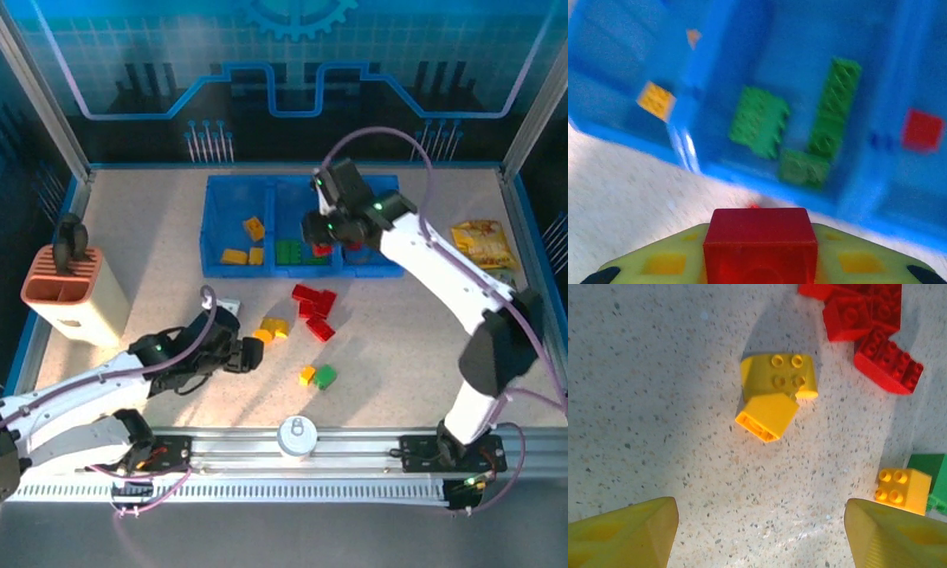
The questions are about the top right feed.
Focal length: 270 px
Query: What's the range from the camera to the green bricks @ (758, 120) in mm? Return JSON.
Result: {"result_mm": 290}
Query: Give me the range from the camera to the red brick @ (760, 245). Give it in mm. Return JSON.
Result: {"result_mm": 71}
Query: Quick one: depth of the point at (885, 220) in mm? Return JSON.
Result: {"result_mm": 227}
